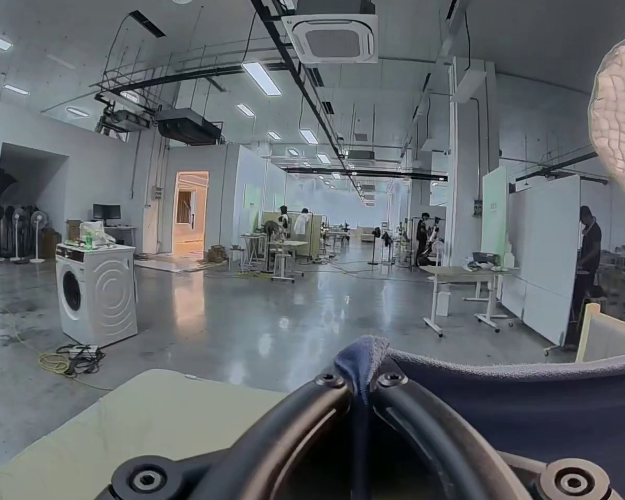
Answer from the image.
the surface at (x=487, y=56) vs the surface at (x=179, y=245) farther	the surface at (x=179, y=245)
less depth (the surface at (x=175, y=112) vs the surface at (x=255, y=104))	the surface at (x=175, y=112)
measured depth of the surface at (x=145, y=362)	6.9 ft
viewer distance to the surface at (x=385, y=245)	22.7 ft
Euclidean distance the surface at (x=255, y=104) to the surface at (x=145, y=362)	22.7 ft
